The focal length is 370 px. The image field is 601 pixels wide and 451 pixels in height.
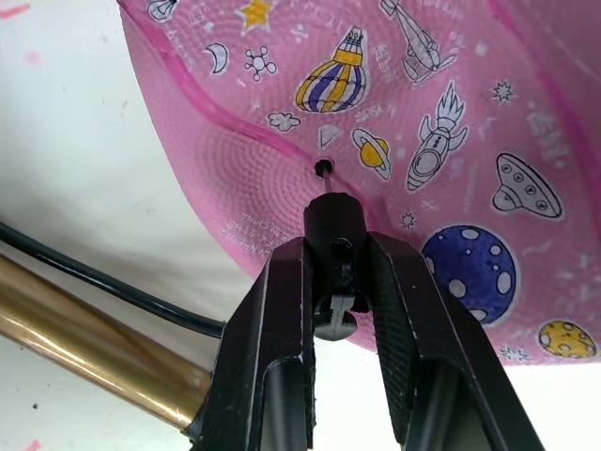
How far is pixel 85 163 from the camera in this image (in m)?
0.18

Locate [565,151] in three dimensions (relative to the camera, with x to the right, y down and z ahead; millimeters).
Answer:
(58, -16, 80)

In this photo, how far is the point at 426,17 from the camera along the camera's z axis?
0.09 meters

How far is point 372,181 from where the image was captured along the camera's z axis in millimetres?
111

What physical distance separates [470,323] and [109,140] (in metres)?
0.18

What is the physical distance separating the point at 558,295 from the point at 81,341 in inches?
7.24

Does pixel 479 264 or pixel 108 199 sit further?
pixel 108 199

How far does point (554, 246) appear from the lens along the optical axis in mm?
85

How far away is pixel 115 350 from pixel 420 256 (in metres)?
0.15

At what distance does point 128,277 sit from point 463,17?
181mm

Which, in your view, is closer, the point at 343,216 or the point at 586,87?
the point at 586,87

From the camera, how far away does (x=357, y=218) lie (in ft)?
0.32

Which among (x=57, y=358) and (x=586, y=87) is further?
(x=57, y=358)

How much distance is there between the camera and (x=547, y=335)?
0.283 ft

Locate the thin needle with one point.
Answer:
[327, 184]

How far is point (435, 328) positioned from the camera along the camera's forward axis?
6.4 cm

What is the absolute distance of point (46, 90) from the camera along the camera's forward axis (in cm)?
17.8

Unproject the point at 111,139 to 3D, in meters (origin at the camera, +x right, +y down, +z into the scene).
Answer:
(-0.095, -0.042, 0.183)
